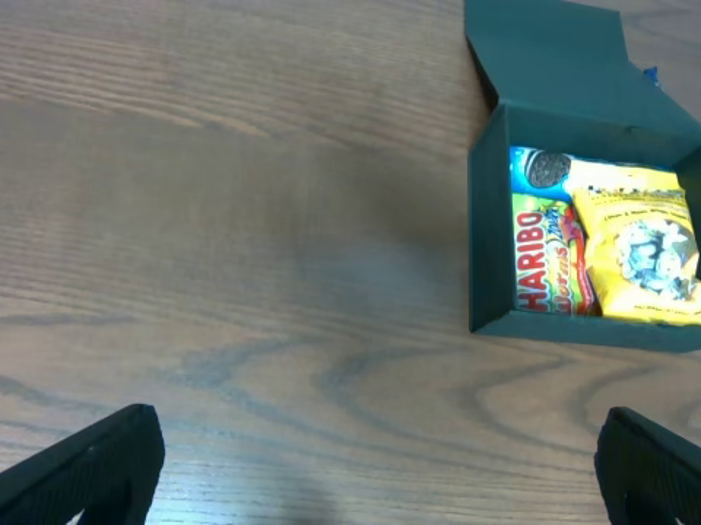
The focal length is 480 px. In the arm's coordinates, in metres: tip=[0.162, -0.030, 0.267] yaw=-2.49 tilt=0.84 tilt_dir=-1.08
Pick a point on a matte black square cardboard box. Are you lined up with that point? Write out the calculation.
Matte black square cardboard box: pixel (489, 220)
Where the gripper would land if lowered vertically: (306, 441)
Offset right in the picture ≈ 0.141 m
Offset up in the picture ≈ 0.174 m
Picture right, in the arm's axes = (cos(yaw), sin(yaw)) = (cos(-2.49), sin(-2.49)) = (-0.795, -0.606)
Picture up, in the arm's axes = (-sin(yaw), cos(yaw)) = (0.606, -0.795)
Move = offset right * picture right + offset up * picture up = 0.141 * (-0.795, -0.606) + 0.174 * (0.606, -0.795) = (-0.007, -0.224) m
Goal = tip + move = (0.162, -0.030) + (-0.007, -0.224) = (0.155, -0.254) m
Distance to move = sqrt((-0.007)^2 + (-0.224)^2) = 0.224 m
Lined up (within 0.02 m)? 0.224 >= 0.02, so no
